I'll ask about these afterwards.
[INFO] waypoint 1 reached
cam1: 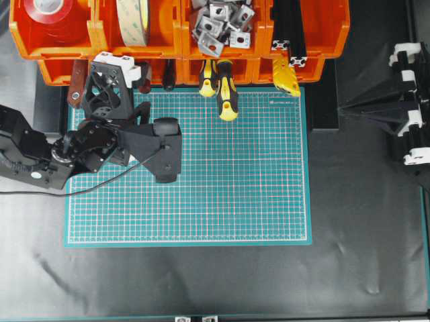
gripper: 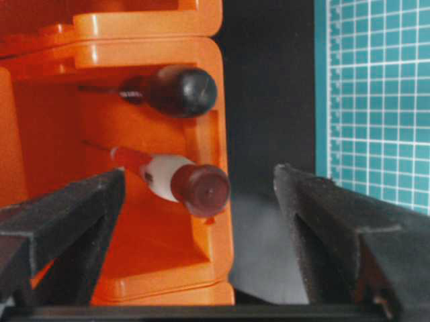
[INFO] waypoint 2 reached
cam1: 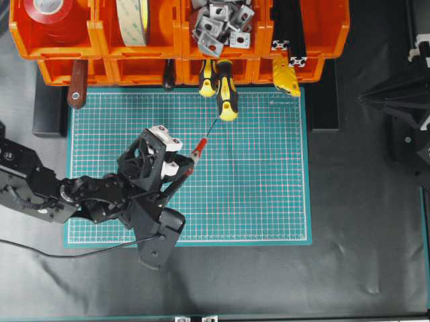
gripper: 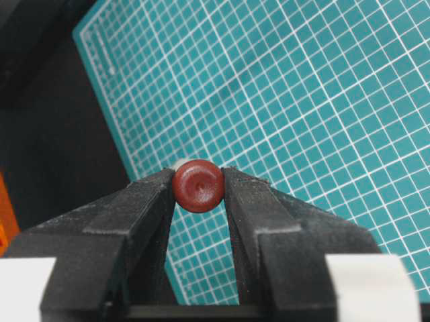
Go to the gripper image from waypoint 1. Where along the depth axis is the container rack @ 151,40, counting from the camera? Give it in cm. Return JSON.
{"value_cm": 15.9}

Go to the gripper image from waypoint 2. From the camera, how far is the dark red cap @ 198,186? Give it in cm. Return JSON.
{"value_cm": 14.5}

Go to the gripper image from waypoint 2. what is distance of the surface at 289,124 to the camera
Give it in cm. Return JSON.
{"value_cm": 28.2}

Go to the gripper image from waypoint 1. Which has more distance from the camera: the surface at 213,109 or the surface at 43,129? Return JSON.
{"value": "surface at 43,129"}

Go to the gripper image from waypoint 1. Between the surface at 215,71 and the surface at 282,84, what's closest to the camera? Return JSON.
{"value": "surface at 215,71"}

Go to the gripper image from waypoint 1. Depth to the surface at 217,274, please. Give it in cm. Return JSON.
{"value_cm": 18.9}

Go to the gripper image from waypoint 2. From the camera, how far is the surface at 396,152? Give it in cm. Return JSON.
{"value_cm": 24.1}

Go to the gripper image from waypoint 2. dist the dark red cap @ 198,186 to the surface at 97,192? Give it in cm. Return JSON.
{"value_cm": 28.4}

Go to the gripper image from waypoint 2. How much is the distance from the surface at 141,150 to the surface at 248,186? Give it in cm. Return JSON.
{"value_cm": 25.8}

